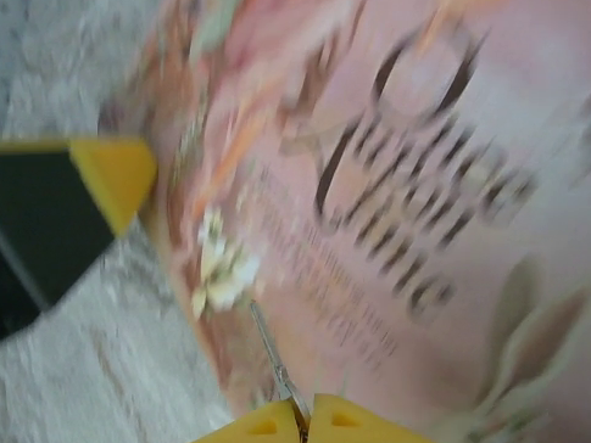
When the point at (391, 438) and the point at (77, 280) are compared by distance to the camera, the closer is the point at (391, 438).
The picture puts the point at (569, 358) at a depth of 9.1 centimeters.
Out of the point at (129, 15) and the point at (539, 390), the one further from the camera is the point at (129, 15).
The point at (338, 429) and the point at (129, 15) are 42.9 centimeters apart.
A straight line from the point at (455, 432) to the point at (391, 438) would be 3.9 centimeters long.
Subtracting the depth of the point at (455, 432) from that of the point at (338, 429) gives -2.6 centimeters.
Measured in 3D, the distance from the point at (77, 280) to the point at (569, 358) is 14.7 centimeters.
